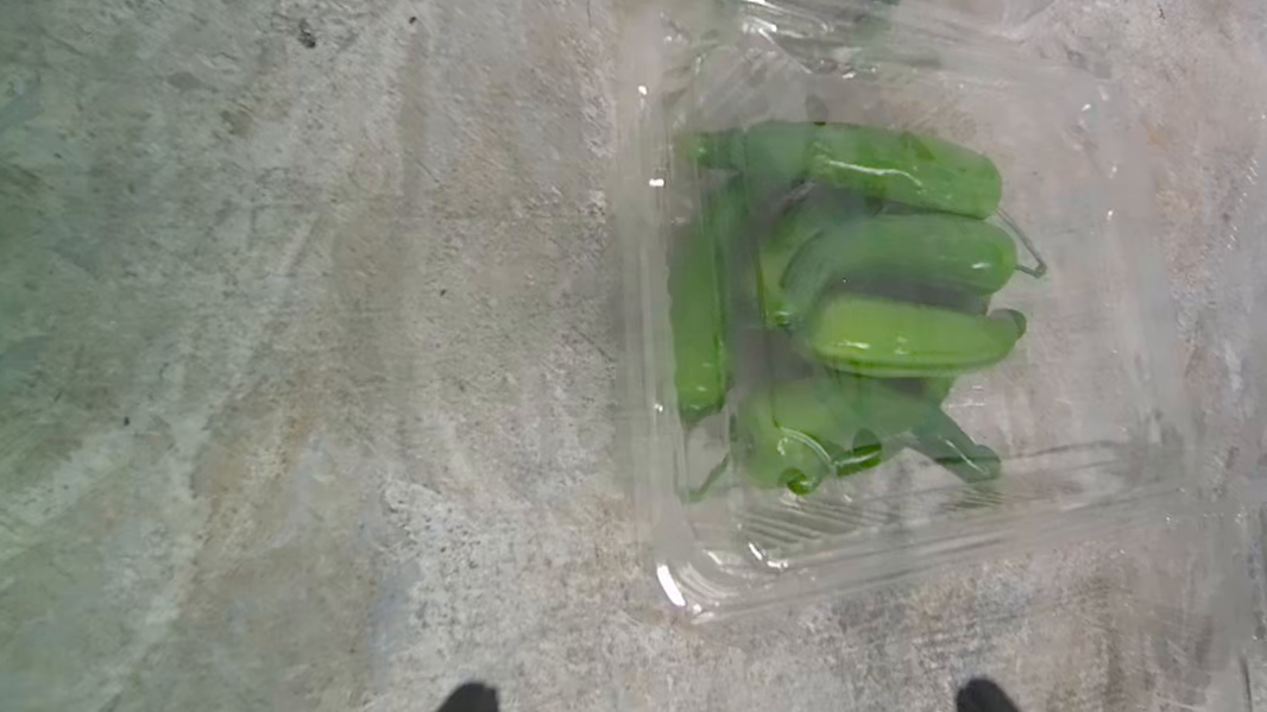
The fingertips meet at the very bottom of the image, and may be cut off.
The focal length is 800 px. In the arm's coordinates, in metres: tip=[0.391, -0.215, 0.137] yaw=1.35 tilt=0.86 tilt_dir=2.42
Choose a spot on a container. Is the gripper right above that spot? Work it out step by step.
Container: at (760, 529)
Where the gripper would land: (493, 596)
Error right in the picture ~ 0.077 m
Error up in the picture ~ 0.012 m
Picture right, in the arm's axes = (cos(yaw), sin(yaw)) = (cos(1.35), sin(1.35)) = (0.219, 0.976)
Picture up, in the arm's axes = (-sin(yaw), cos(yaw)) = (-0.976, 0.219)
Move = error right * picture right + error up * picture up = 0.077 * (0.219, 0.976) + 0.012 * (-0.976, 0.219) = (0.005, 0.078) m
New position = tip + move = (0.391, -0.215) + (0.005, 0.078) = (0.396, -0.137) m
Distance to move = sqrt(0.005**2 + 0.078**2) = 0.078 m
Lined up (within 0.02 m)? 0.078 >= 0.02, so no
